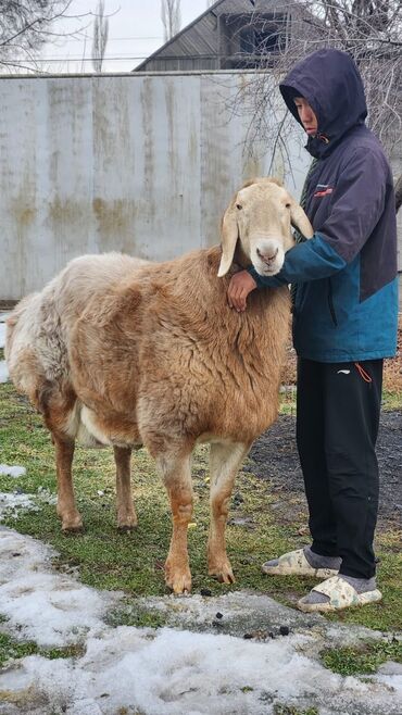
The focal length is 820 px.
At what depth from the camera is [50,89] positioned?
1608 centimetres

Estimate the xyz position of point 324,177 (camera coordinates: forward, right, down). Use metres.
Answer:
(3.87, 0.59, -0.85)

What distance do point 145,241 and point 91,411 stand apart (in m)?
12.0

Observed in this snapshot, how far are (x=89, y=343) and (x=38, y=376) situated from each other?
0.64 metres

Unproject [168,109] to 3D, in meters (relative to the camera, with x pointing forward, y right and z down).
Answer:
(15.88, -0.62, -4.84)

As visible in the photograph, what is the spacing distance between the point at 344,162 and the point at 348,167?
65 millimetres

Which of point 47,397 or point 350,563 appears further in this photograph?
point 47,397

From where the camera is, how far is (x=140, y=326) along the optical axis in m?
4.14

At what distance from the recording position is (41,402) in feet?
16.2

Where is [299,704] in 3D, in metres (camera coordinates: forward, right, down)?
(2.93, 0.35, 1.25)

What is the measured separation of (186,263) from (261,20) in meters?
7.61

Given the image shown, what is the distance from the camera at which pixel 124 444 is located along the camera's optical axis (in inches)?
178

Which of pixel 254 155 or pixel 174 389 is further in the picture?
pixel 254 155

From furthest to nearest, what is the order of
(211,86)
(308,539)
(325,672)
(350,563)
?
(211,86) > (308,539) > (350,563) > (325,672)

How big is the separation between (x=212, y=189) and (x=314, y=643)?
13.5 meters

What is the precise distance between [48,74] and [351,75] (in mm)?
13471

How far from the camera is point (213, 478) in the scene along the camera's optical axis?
4.24 metres

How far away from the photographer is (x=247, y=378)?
396 cm

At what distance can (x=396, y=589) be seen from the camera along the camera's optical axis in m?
4.07

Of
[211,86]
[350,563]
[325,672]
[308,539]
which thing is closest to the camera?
[325,672]

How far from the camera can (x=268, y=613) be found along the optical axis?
3734mm

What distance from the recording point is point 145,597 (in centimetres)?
392

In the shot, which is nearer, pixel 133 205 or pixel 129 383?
pixel 129 383
